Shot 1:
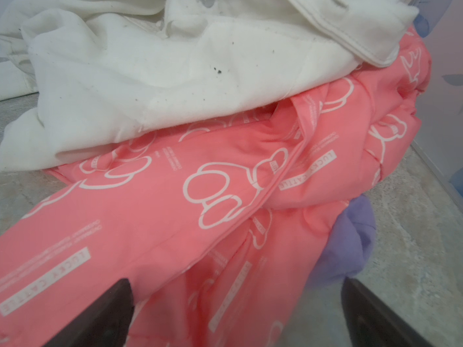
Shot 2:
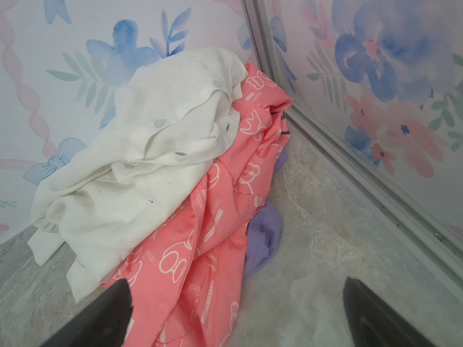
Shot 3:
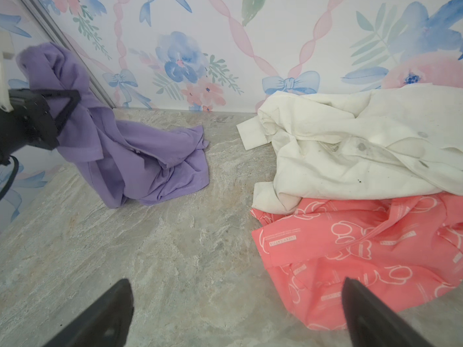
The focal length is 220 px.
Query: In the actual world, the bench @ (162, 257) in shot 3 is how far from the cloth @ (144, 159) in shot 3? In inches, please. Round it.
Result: 8 inches
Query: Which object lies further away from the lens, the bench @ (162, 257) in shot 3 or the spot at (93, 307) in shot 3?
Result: the bench @ (162, 257) in shot 3
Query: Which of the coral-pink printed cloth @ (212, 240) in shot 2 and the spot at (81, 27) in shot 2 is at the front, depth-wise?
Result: the coral-pink printed cloth @ (212, 240) in shot 2
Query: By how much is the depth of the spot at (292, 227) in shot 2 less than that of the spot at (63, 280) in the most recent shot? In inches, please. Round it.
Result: 7 inches
